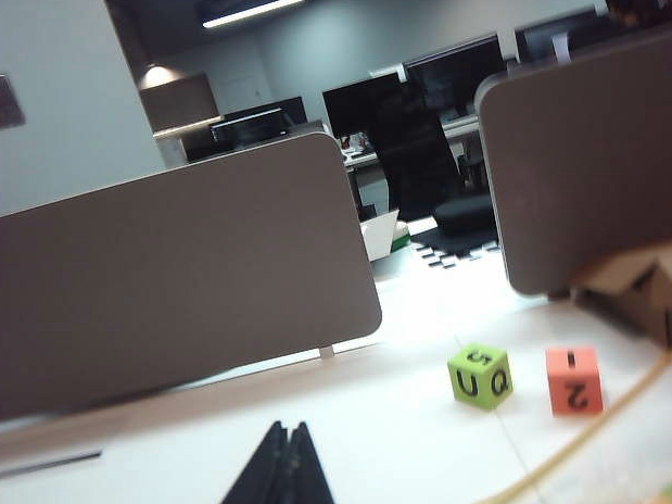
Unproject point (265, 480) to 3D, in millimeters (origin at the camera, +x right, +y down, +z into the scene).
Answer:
(-11, 36, 79)

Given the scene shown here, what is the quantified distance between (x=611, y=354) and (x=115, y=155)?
2337 millimetres

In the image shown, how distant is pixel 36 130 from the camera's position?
2.165 meters

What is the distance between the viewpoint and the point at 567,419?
0.527 m

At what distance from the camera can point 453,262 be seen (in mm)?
1070

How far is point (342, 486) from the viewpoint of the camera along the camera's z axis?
51.5 centimetres

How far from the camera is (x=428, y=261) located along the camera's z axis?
3.668 feet

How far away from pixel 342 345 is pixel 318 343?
53mm

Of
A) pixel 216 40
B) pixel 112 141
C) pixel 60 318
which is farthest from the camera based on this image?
pixel 216 40

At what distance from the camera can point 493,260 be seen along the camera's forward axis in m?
1.024

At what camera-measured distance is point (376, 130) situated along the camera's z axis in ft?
9.486

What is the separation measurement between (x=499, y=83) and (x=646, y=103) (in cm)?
19.8

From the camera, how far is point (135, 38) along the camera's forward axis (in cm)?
567.8

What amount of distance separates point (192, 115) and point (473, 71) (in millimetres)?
3649

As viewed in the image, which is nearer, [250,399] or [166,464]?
[166,464]

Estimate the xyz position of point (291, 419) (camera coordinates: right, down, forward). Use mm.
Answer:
(-59, 221, 652)

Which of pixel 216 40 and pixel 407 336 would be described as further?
pixel 216 40

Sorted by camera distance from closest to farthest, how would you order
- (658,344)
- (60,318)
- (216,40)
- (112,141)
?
(658,344) < (60,318) < (112,141) < (216,40)

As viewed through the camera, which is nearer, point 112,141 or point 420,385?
point 420,385

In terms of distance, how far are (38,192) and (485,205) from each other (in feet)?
6.399

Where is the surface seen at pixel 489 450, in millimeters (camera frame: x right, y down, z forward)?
(158, 205, 512)

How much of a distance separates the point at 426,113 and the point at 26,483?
8.428ft

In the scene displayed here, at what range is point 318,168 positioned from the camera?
70.2 cm
